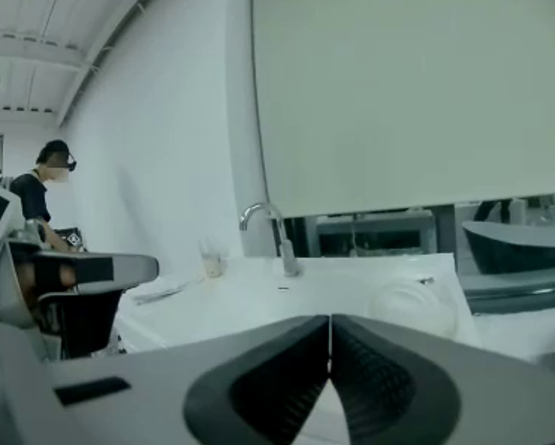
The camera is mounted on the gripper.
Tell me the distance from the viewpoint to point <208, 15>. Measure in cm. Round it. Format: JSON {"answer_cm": 75}
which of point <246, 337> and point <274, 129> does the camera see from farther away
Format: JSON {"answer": "point <274, 129>"}
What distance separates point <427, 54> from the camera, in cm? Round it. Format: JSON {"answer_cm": 46}
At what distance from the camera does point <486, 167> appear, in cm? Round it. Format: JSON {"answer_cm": 44}
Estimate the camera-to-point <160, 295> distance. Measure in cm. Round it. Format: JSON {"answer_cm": 68}
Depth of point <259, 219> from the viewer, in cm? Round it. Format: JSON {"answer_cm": 91}
